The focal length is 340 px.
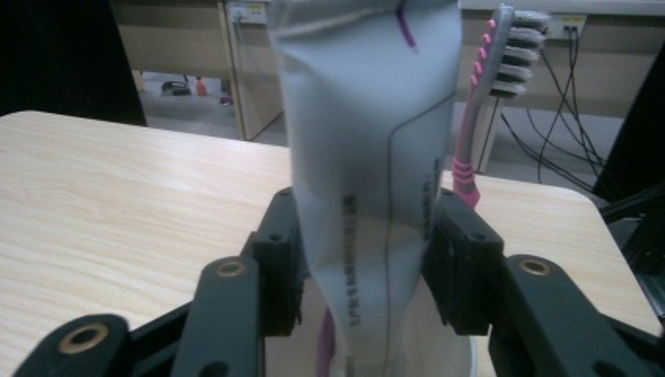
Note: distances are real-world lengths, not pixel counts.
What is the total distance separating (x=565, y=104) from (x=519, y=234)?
125.0cm

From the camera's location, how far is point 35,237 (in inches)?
11.53

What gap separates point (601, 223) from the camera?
0.306 m

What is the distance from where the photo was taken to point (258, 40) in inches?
58.95

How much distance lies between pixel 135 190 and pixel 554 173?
168.6 cm

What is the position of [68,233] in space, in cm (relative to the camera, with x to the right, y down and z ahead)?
(-23.2, 3.9, 29.8)

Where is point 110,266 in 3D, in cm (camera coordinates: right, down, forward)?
(-17.4, 6.1, 26.6)

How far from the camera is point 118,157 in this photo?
410 mm

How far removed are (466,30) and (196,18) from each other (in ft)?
3.731

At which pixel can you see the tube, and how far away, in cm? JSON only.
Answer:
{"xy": [369, 157], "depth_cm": 4.5}

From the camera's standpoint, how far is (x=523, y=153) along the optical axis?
1.692 m

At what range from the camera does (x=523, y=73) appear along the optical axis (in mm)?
117

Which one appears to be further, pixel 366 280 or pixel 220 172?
pixel 220 172

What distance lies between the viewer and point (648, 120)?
3.077 feet

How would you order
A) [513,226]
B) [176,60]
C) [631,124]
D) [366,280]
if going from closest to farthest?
1. [366,280]
2. [513,226]
3. [631,124]
4. [176,60]

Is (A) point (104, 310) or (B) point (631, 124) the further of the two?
(B) point (631, 124)

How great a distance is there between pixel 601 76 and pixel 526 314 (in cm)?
151.6

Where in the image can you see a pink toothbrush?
(480, 101)

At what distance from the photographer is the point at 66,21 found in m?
1.156
